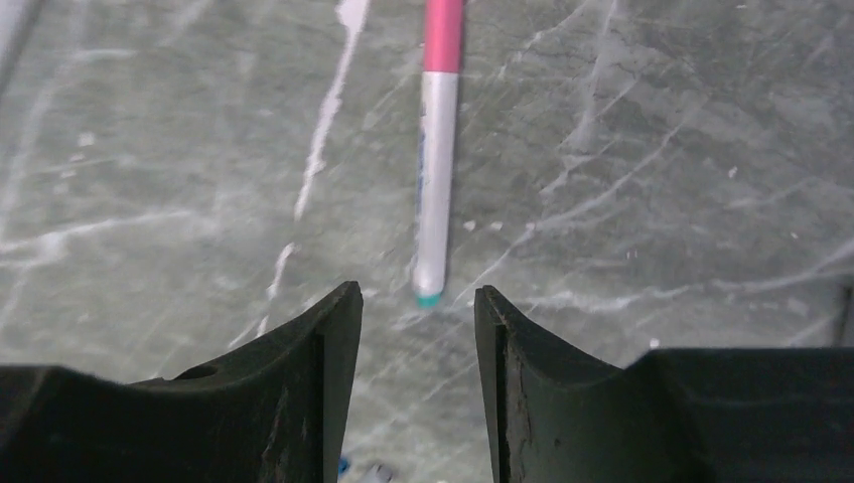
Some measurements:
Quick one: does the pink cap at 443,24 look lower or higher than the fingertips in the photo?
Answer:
higher
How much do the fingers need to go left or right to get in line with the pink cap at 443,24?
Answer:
8 mm right
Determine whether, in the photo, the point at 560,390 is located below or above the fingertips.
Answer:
below
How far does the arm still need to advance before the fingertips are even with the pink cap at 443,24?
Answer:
72 mm
